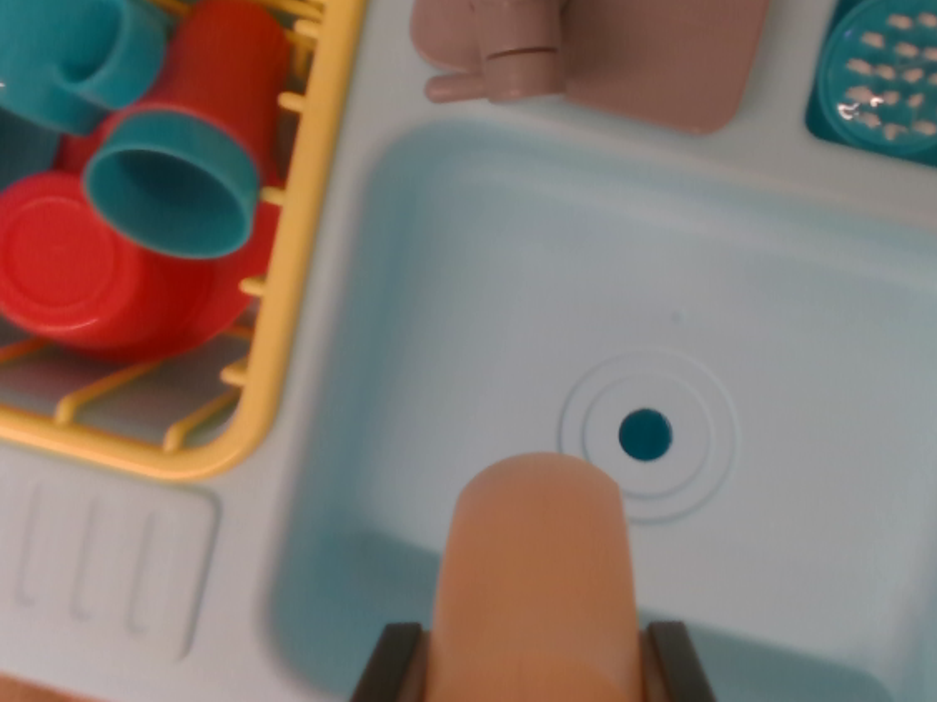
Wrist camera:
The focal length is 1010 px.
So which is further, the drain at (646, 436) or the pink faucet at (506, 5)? The drain.
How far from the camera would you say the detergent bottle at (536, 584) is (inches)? Approx. 5.6 inches.
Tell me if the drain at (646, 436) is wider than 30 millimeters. No.
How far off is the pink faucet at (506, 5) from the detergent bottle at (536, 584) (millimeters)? Approx. 125 millimeters.
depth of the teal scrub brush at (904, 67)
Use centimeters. Approx. 25.7 centimeters.
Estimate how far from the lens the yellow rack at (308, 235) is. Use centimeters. Approx. 26.9 centimeters.
